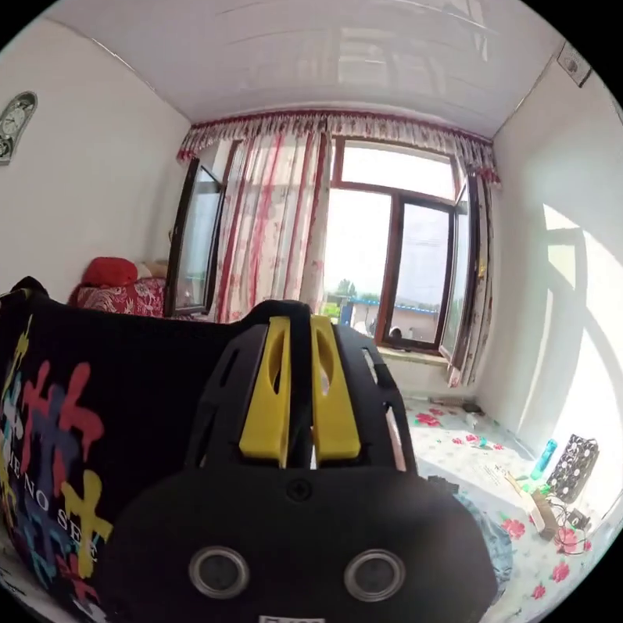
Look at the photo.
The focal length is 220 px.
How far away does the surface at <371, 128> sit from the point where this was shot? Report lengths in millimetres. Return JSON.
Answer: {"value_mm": 1917}
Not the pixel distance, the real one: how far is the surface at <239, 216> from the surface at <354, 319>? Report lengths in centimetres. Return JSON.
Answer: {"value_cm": 166.3}
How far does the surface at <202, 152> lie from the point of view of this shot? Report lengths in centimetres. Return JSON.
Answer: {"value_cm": 203.2}
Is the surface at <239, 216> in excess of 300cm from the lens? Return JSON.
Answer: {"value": false}
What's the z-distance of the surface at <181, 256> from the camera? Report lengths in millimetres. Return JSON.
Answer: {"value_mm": 1823}
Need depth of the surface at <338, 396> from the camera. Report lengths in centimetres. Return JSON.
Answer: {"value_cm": 7.3}
